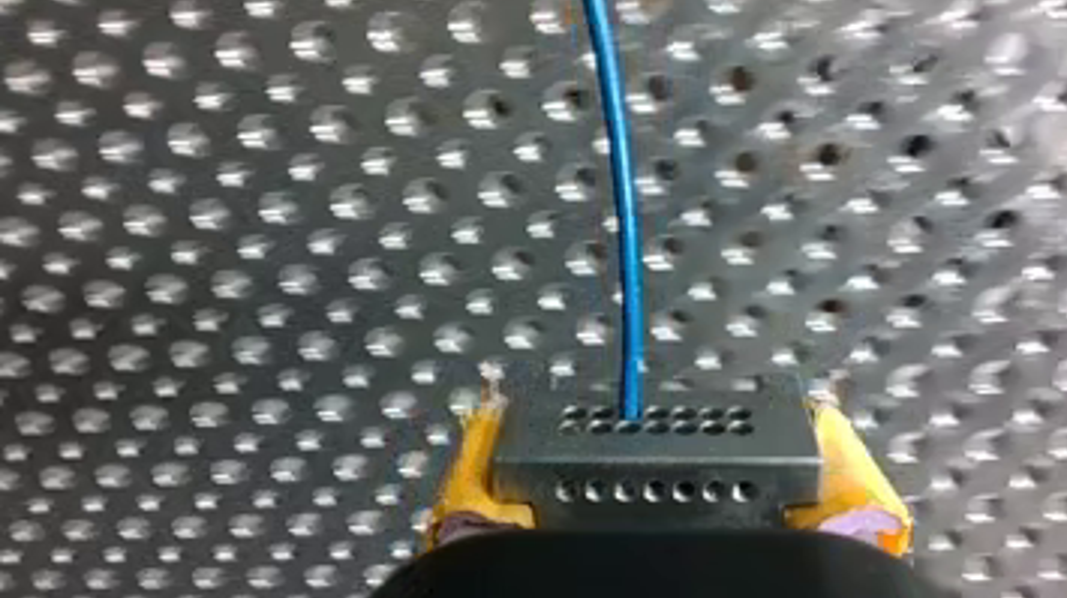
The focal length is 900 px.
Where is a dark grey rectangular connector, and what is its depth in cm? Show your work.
Location: (701, 467)
Edge pixels: (493, 458), (815, 450)
Span in pixels = sqrt((815 - 493)^2 + (458 - 450)^2) = 322 px
Real span ≈ 4.0 cm
Depth = focal length * real span / span in pixels = 900 * 4.0 / 322 = 11.2 cm
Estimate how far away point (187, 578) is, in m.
0.298
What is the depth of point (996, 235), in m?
0.217
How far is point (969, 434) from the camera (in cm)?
24.0
